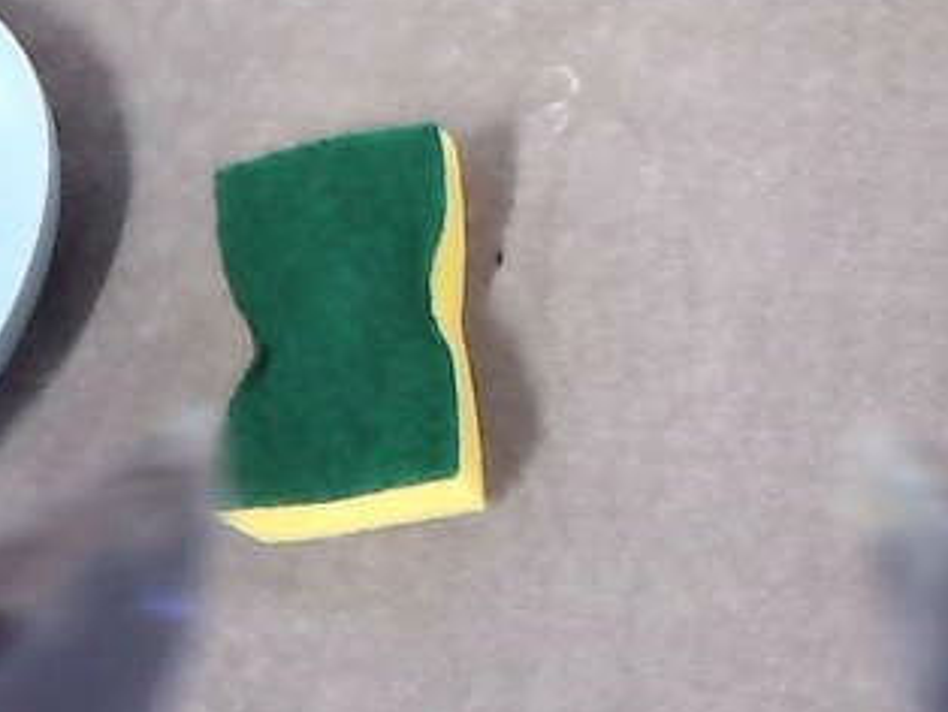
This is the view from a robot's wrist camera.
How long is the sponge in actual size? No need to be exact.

0.10 m

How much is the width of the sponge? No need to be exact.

0.06 m

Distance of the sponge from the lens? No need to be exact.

0.36 m

